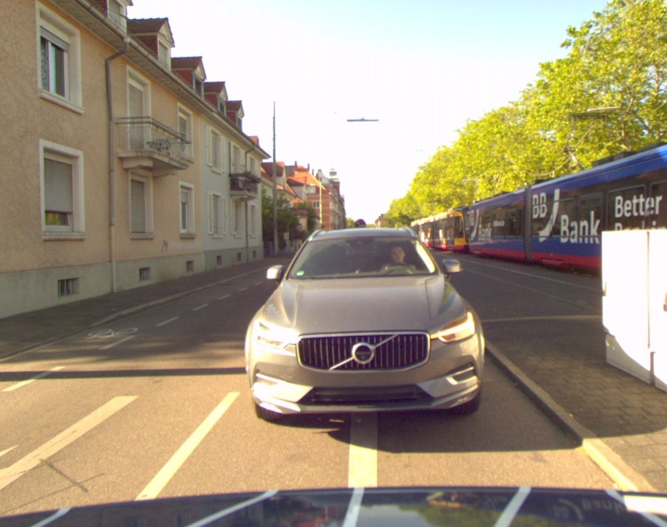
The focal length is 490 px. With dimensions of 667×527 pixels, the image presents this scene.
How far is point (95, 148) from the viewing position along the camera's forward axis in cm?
1358

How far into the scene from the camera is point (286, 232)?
44298 millimetres

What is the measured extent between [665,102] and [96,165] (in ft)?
108

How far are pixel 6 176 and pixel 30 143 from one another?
1.12 meters

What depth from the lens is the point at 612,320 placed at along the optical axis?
4.90 meters

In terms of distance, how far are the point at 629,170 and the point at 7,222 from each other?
14235 mm

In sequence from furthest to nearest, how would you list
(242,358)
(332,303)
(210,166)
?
1. (210,166)
2. (332,303)
3. (242,358)

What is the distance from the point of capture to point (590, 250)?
13944mm

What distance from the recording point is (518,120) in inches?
1912

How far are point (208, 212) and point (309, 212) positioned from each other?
39.8 m

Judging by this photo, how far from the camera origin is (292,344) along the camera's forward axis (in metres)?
3.60

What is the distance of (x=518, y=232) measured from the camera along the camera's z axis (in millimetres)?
23107

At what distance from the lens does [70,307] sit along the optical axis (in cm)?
1243

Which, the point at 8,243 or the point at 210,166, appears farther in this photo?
the point at 210,166

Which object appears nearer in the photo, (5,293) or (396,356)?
(396,356)

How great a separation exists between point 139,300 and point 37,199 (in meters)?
3.63

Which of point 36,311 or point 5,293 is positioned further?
point 36,311

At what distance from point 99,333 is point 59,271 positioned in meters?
3.24

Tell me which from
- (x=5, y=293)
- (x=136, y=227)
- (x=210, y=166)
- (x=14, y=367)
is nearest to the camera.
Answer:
(x=14, y=367)

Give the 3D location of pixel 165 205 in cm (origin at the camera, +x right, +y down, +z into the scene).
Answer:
(-606, -216, 1821)

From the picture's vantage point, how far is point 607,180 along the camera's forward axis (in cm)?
1287

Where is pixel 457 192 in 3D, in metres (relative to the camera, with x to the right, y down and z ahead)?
(17.93, -10.32, 69.15)

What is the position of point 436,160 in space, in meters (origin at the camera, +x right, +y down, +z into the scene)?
(15.93, -15.75, 73.26)
